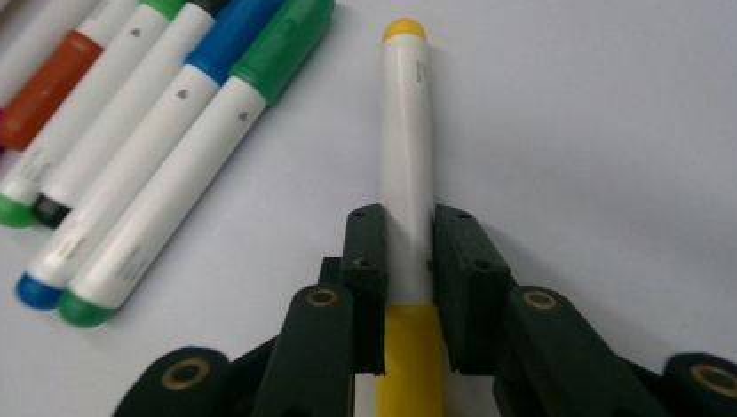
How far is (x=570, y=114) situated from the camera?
0.404 feet

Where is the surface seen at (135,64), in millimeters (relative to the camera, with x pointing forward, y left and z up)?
(138, 84, 52)

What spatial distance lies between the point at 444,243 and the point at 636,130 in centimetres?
8.1

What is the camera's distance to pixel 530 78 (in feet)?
0.421

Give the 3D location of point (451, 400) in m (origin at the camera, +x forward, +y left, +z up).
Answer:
(0.087, -0.019, -0.044)

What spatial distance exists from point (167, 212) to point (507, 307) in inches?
4.04

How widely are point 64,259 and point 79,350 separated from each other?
3.0 cm

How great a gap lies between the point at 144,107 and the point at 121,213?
0.124 ft

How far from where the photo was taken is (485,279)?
70 millimetres

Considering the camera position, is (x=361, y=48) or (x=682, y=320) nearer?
(x=682, y=320)

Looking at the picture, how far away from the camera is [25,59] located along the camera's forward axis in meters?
0.143

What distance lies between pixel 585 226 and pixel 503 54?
0.210 feet

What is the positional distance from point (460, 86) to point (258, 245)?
0.282 ft

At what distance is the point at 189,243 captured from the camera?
0.128m

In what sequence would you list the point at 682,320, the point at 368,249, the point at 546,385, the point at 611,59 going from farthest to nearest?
the point at 611,59, the point at 682,320, the point at 368,249, the point at 546,385

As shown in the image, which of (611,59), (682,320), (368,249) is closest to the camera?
(368,249)

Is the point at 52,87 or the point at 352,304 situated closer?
the point at 352,304

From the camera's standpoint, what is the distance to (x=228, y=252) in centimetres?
12.5

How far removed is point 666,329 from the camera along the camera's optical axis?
103mm

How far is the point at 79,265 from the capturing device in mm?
118

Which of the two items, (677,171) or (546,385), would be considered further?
(677,171)

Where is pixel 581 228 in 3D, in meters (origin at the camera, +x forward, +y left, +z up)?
(0.113, -0.063, -0.006)

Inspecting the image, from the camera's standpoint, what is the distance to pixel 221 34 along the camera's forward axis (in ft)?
0.438
